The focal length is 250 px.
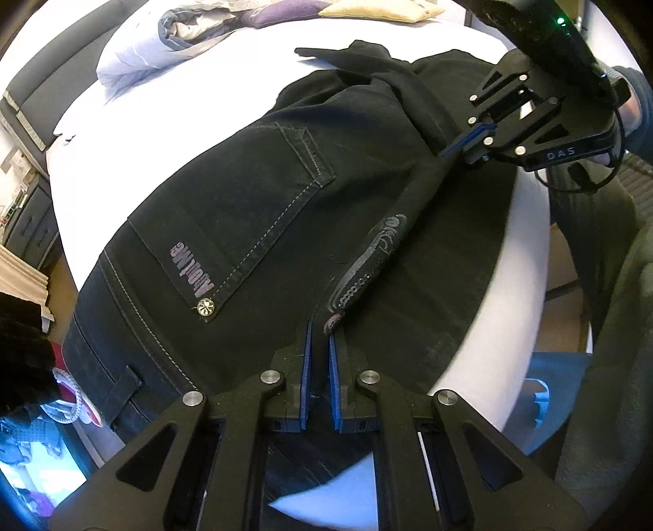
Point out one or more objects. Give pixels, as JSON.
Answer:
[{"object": "rolled grey-white duvet", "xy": [183, 36]}, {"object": "white bed", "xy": [171, 102]}]

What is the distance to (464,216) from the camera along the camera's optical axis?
17.1cm

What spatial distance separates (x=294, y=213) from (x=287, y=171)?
3.4 centimetres

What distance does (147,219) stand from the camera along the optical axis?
0.161 metres

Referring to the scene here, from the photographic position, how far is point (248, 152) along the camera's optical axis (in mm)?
174

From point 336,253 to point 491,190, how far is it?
0.149 meters

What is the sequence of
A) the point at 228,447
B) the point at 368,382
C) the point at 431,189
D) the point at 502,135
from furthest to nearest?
the point at 431,189, the point at 502,135, the point at 368,382, the point at 228,447

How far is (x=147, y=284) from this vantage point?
14.6 centimetres

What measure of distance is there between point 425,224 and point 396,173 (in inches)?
1.75

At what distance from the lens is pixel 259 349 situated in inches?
5.41

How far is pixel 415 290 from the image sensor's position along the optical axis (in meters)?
0.156

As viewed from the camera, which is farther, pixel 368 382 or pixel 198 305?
pixel 198 305

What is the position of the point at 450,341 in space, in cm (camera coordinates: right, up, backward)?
(8.4, -4.9, -14.5)

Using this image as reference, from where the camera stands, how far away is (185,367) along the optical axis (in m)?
0.128

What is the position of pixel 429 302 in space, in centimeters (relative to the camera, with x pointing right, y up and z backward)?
(7.0, -2.4, -15.3)

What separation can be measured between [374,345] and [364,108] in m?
0.187

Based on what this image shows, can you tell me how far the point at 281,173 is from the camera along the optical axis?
0.172 metres

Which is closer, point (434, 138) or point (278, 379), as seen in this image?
point (278, 379)
